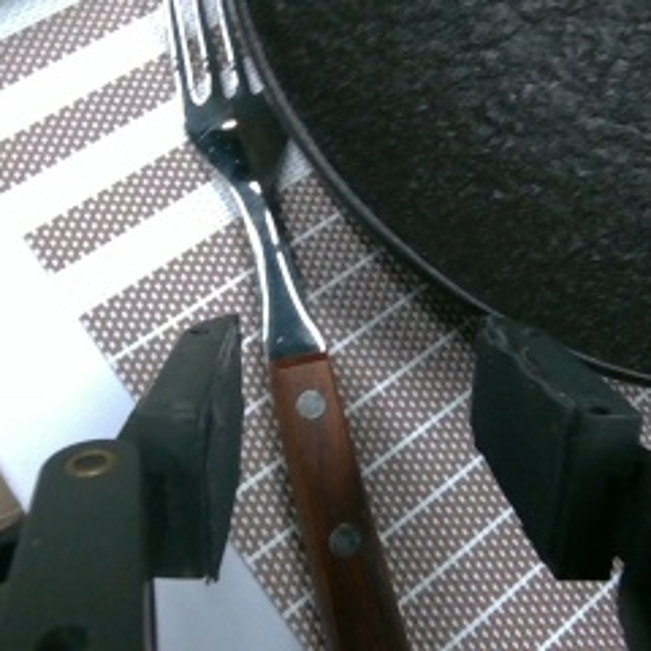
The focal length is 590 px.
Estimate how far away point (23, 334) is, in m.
0.125
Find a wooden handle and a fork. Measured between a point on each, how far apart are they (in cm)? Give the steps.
Wooden handle: pixel (362, 625), depth ≈ 11.1 cm
Fork: pixel (234, 131), depth ≈ 13.7 cm
Offset in the image plane ≈ 10.5 cm
Depth offset = 13.7 - 11.1 = 2.6 cm
Distance = √(offset in the image plane² + depth offset²) = √(10.5² + 2.6²) = 10.8 cm
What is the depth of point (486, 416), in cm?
9.3
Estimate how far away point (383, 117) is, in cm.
12.6
